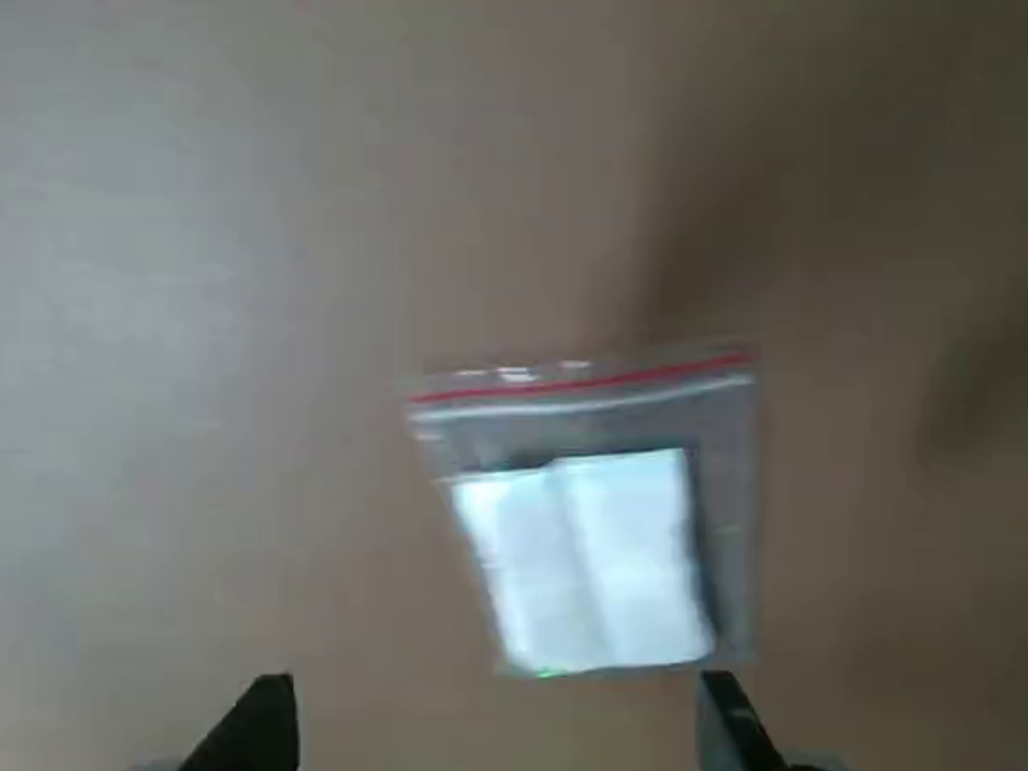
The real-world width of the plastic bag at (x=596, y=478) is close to 0.09 metres.
